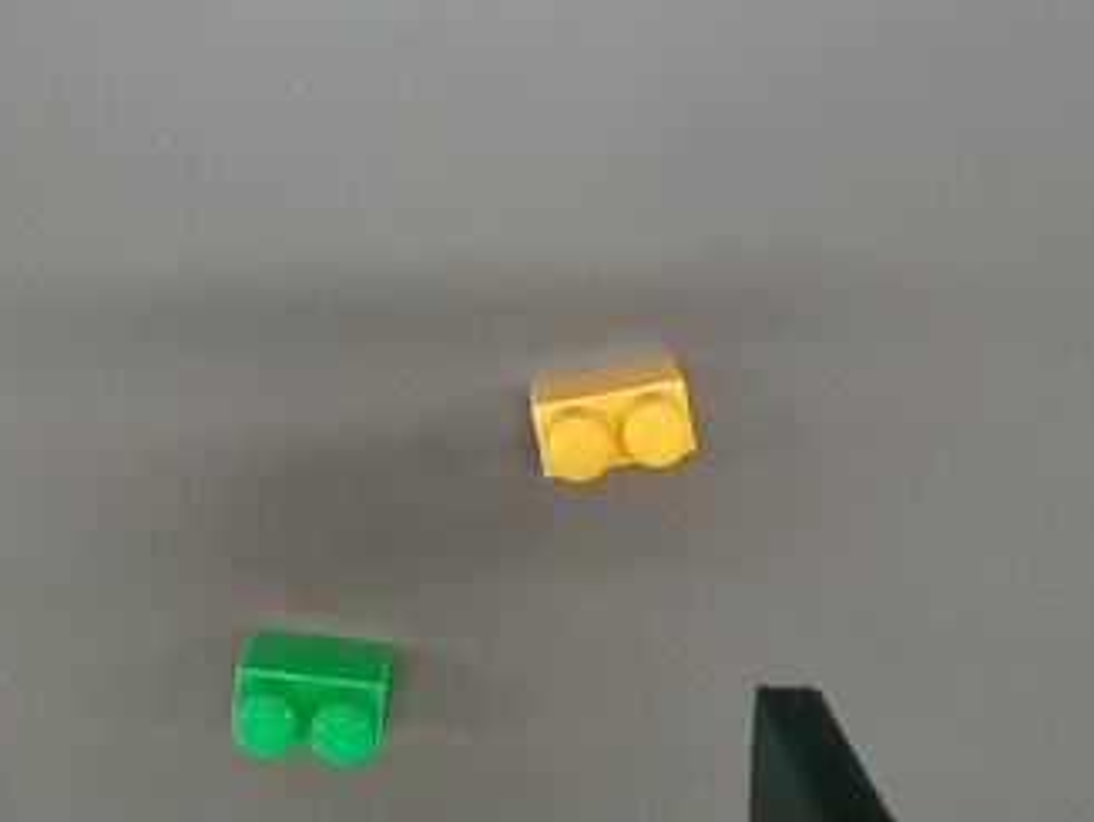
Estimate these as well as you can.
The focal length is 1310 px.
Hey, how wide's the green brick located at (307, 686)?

approx. 43 mm

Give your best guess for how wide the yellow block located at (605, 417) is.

approx. 38 mm

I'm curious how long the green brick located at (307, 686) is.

approx. 61 mm

